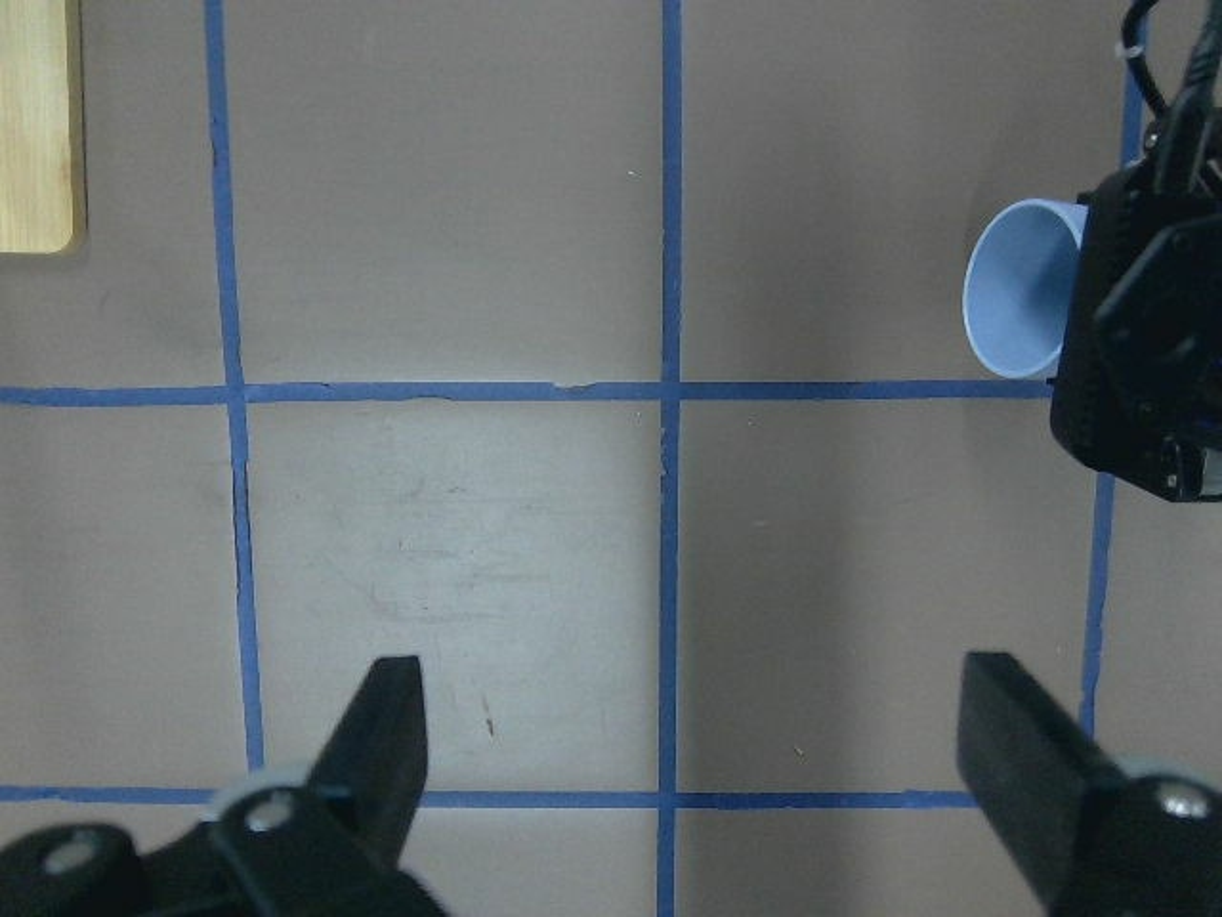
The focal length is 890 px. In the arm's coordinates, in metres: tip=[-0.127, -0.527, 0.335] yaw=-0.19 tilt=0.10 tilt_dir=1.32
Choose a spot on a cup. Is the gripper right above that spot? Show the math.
Cup: pixel (1020, 277)
Spot straight below the gripper: (658, 458)
Error right in the picture: about 0.171 m
Error up in the picture: about 0.091 m
Picture right, in the arm's axes = (cos(yaw), sin(yaw)) = (cos(-0.19), sin(-0.19)) = (0.982, -0.189)
Picture up, in the arm's axes = (-sin(yaw), cos(yaw)) = (0.189, 0.982)
Move = error right * picture right + error up * picture up = 0.171 * (0.982, -0.189) + 0.091 * (0.189, 0.982) = (0.185, 0.057) m
Goal = tip + move = (-0.127, -0.527) + (0.185, 0.057) = (0.058, -0.470) m
Distance to move = sqrt(0.185^2 + 0.057^2) = 0.194 m
Lined up (within 0.02 m)? 0.194 >= 0.02, so no
